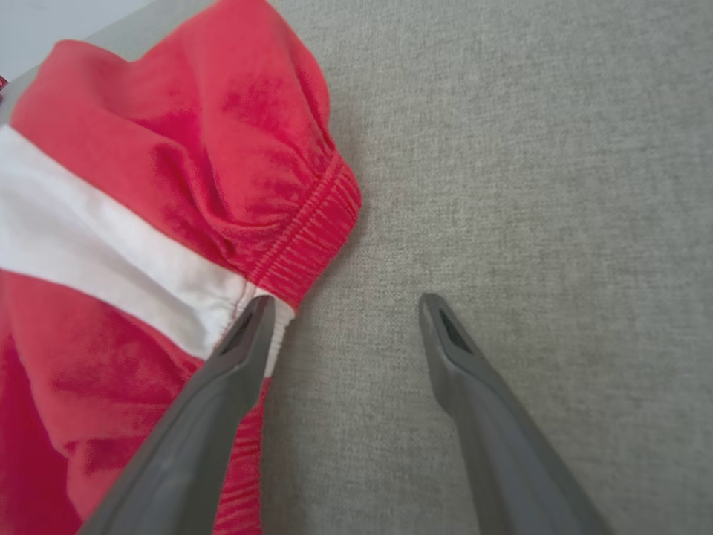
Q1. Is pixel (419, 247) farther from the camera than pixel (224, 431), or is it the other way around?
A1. The more distant is pixel (419, 247).

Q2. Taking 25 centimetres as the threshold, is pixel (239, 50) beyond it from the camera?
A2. no

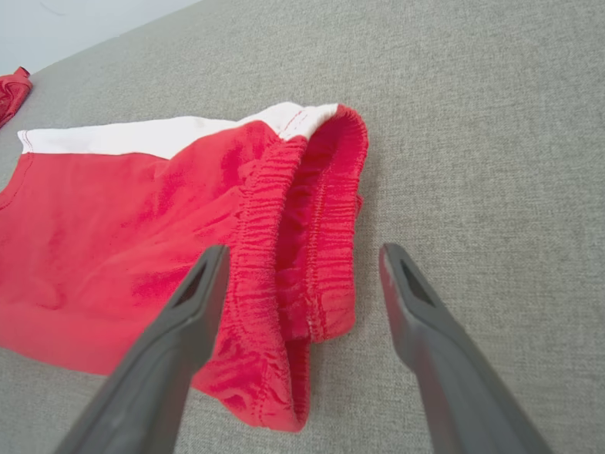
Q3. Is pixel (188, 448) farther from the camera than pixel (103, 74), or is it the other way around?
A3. The more distant is pixel (103, 74).

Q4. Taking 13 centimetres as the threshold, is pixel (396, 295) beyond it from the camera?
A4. no

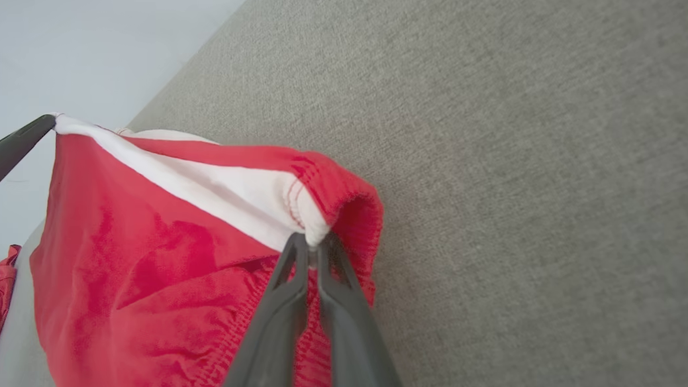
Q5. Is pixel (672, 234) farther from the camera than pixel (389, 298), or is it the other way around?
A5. The more distant is pixel (389, 298).

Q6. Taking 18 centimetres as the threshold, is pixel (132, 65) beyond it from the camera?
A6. yes

